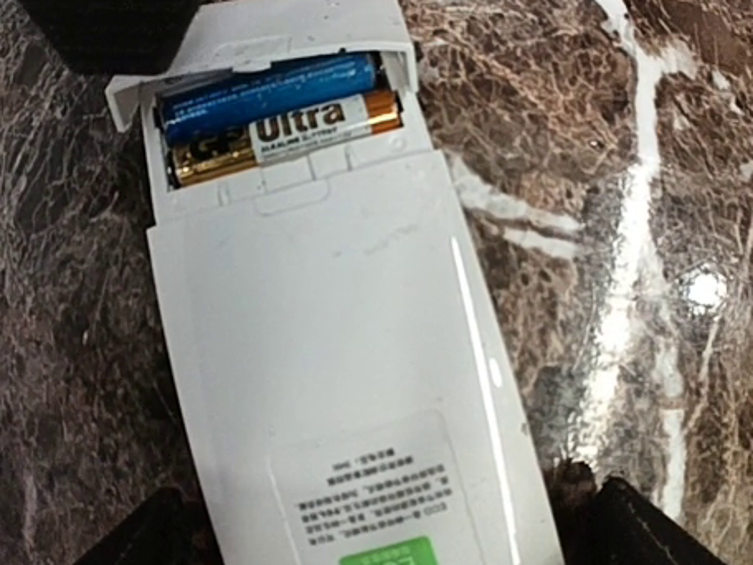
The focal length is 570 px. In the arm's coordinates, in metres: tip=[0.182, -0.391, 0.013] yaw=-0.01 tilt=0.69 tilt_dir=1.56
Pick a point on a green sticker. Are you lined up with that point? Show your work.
Green sticker: at (402, 562)
Going straight down, the gripper lands at: (392, 518)
Error right in the image ~ 0.001 m
Error up in the image ~ -0.004 m
Image right, in the arm's axes = (cos(yaw), sin(yaw)) = (cos(-0.01), sin(-0.01)) = (1.000, -0.010)
Image up, in the arm's axes = (-sin(yaw), cos(yaw)) = (0.010, 1.000)
Move = error right * image right + error up * image up = 0.001 * (1.000, -0.010) + (-0.004) * (0.010, 1.000) = (0.001, -0.004) m
Target = tip + move = (0.182, -0.391) + (0.001, -0.004) = (0.183, -0.395) m
Length of the move = sqrt(0.001**2 + (-0.004)**2) = 0.004 m
Lined up (within 0.02 m)? 0.004 < 0.02, so yes
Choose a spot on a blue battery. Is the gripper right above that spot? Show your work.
Blue battery: at (240, 99)
Going straight down, the gripper lands at: (392, 518)
Error right in the image ~ -0.027 m
Error up in the image ~ 0.075 m
Image right, in the arm's axes = (cos(yaw), sin(yaw)) = (cos(-0.01), sin(-0.01)) = (1.000, -0.010)
Image up, in the arm's axes = (-sin(yaw), cos(yaw)) = (0.010, 1.000)
Move = error right * image right + error up * image up = -0.027 * (1.000, -0.010) + 0.075 * (0.010, 1.000) = (-0.026, 0.075) m
Target = tip + move = (0.182, -0.391) + (-0.026, 0.075) = (0.156, -0.316) m
Length of the move = sqrt((-0.026)**2 + 0.075**2) = 0.079 m
Lined up (within 0.02 m)? 0.079 >= 0.02, so no
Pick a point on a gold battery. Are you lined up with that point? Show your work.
Gold battery: at (203, 159)
Going straight down, the gripper lands at: (392, 518)
Error right in the image ~ -0.034 m
Error up in the image ~ 0.065 m
Image right, in the arm's axes = (cos(yaw), sin(yaw)) = (cos(-0.01), sin(-0.01)) = (1.000, -0.010)
Image up, in the arm's axes = (-sin(yaw), cos(yaw)) = (0.010, 1.000)
Move = error right * image right + error up * image up = -0.034 * (1.000, -0.010) + 0.065 * (0.010, 1.000) = (-0.033, 0.065) m
Target = tip + move = (0.182, -0.391) + (-0.033, 0.065) = (0.149, -0.326) m
Length of the move = sqrt((-0.033)**2 + 0.065**2) = 0.073 m
Lined up (within 0.02 m)? 0.073 >= 0.02, so no
